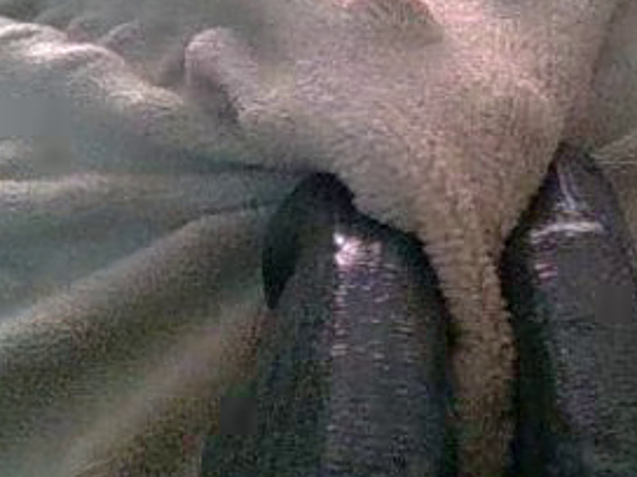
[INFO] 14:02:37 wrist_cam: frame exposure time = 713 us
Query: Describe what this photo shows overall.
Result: Two dark, shiny gripper fingers reach in from the bottom of the photo and press against a pale, fuzzy fabric. The fabric bunches up between the fingers, and more pale cloth with soft folds spreads out to the left. The image is grainy and a little blurry.
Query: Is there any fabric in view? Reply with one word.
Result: Yes
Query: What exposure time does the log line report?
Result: The log line reports an exposure time of 713 us.
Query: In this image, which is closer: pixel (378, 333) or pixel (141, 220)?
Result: pixel (378, 333)
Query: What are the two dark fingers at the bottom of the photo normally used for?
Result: They are normally used for gripping and holding things.
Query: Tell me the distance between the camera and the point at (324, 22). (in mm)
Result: 91
